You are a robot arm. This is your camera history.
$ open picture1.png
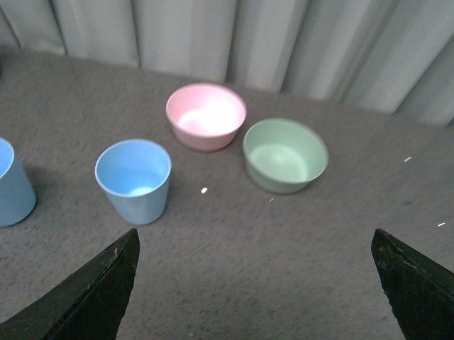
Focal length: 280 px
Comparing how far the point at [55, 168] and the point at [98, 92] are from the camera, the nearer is the point at [55, 168].
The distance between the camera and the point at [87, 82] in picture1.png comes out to 595 mm.
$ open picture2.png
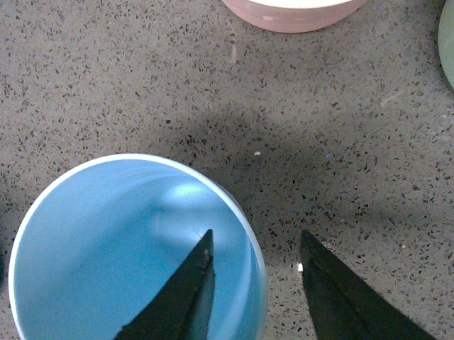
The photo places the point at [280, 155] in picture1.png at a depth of 489 mm.
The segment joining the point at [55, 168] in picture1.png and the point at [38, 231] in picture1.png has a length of 114 mm.
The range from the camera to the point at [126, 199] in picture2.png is 127 mm.
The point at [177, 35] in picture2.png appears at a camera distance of 160 mm.
